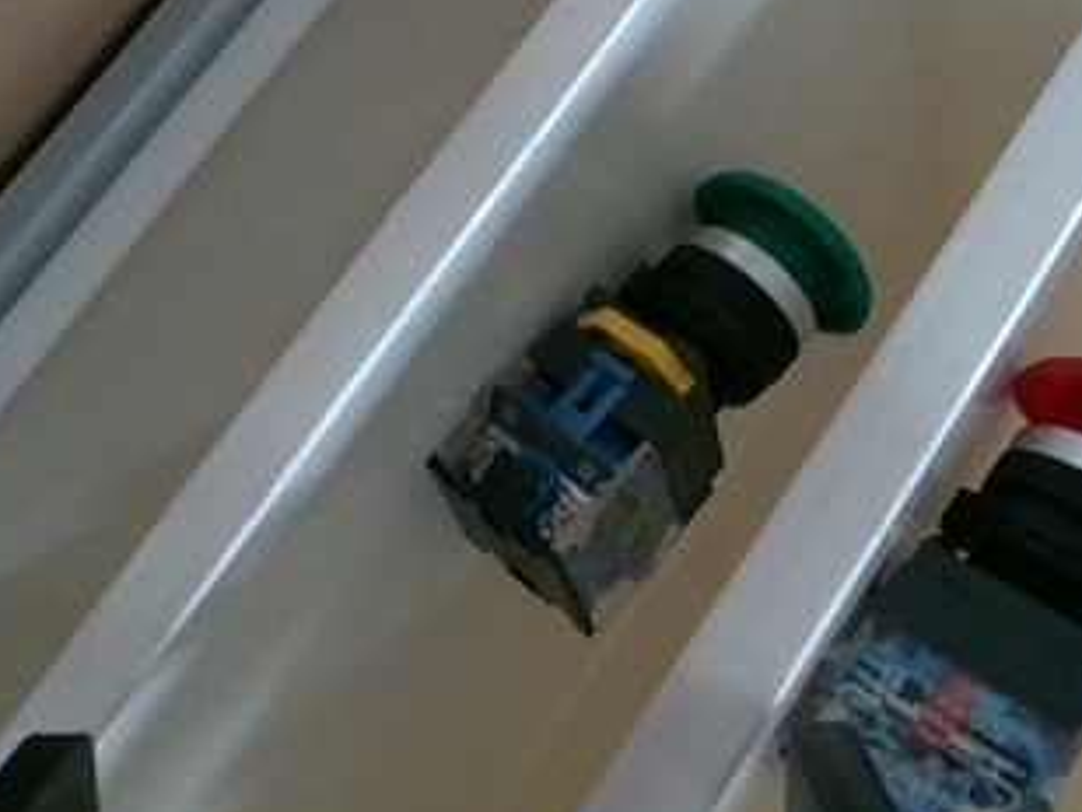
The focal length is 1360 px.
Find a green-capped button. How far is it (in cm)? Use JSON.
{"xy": [646, 400], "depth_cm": 21.2}
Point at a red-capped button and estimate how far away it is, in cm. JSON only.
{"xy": [1052, 593], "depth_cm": 18.8}
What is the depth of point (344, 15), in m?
0.240
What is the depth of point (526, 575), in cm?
22.8
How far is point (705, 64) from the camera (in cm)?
21.7
